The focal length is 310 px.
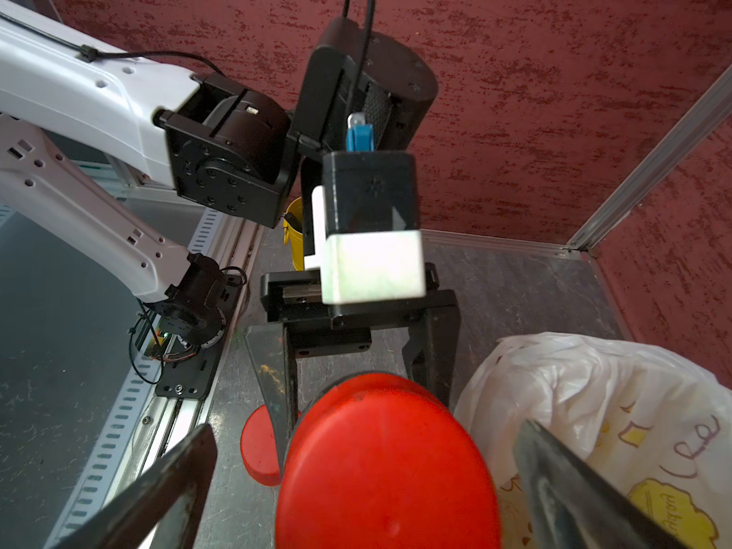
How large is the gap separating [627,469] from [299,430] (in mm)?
280

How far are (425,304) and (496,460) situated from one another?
0.095 meters

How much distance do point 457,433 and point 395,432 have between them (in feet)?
0.061

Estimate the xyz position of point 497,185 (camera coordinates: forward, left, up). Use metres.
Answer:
(0.635, -0.270, 0.173)

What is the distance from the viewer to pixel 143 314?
19.06 inches

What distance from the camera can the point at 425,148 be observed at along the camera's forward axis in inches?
22.71

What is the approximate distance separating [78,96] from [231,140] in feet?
0.308

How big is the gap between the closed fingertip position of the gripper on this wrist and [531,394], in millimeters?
142

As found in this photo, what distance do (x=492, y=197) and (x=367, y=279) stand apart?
649 mm

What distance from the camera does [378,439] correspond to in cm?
8.9

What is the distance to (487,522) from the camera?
0.087 metres

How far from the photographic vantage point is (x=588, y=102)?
502 mm

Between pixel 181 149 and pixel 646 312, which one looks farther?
pixel 646 312

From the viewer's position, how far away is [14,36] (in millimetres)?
170

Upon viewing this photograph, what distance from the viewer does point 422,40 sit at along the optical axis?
442 mm

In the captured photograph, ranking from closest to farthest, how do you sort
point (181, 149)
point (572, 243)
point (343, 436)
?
1. point (343, 436)
2. point (181, 149)
3. point (572, 243)

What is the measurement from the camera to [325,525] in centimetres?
8.3

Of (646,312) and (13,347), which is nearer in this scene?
(13,347)

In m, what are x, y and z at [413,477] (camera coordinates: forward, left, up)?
(0.087, -0.013, -0.053)

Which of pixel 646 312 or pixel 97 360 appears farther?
pixel 646 312

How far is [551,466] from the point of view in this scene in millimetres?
80

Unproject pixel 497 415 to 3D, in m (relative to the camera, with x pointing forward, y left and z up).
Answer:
(0.183, -0.077, -0.077)

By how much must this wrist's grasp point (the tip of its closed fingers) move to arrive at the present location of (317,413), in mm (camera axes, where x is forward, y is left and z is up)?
(5, 15, 7)

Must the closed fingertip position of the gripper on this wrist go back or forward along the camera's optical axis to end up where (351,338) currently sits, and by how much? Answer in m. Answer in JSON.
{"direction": "forward", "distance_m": 0.102}

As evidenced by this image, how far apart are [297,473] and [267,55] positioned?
0.546 metres

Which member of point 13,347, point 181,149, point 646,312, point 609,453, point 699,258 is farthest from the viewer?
point 646,312

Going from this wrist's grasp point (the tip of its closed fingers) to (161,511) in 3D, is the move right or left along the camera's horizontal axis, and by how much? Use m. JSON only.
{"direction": "left", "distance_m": 0.047}
